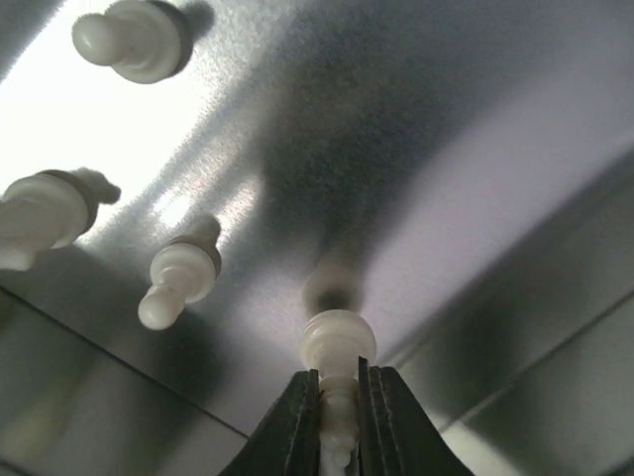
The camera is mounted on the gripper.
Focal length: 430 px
> Which object has the greater depth, the spot at pixel (295, 412) or the spot at pixel (301, 219)?
spot at pixel (301, 219)
> Which is the far one, the spot at pixel (518, 174) or the spot at pixel (192, 401)?
spot at pixel (192, 401)
> Which is farther out, the spot at pixel (366, 166) or the spot at pixel (361, 415)?
spot at pixel (366, 166)
